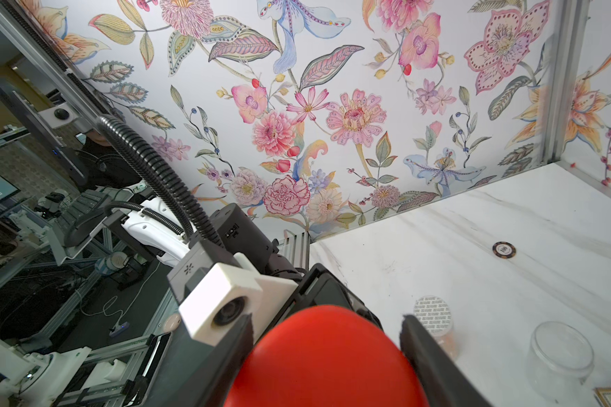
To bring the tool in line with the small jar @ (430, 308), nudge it right.
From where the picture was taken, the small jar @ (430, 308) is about 36.4cm away.
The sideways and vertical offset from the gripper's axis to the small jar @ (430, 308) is 16.0cm to the right and 21.5cm down.
